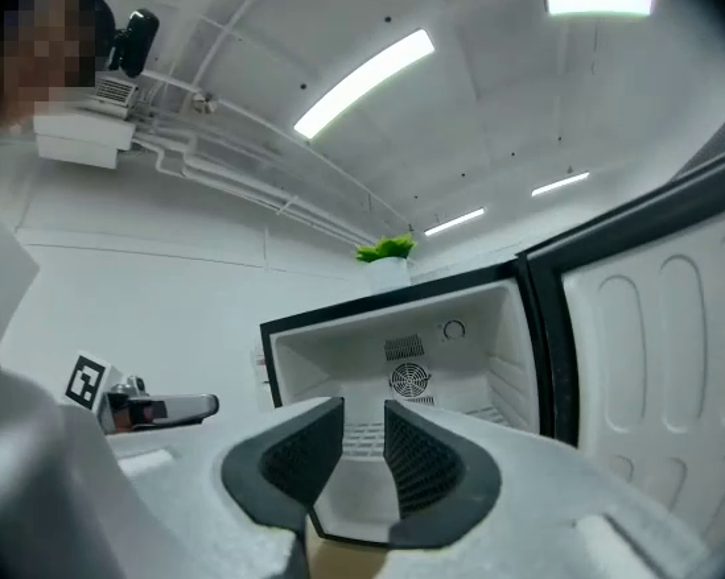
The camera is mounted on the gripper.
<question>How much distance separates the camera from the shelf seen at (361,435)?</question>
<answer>About 1.2 ft</answer>
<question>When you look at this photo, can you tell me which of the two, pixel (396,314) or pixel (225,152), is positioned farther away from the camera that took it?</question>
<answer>Pixel (225,152)</answer>
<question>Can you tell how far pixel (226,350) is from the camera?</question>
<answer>About 5.8 ft</answer>
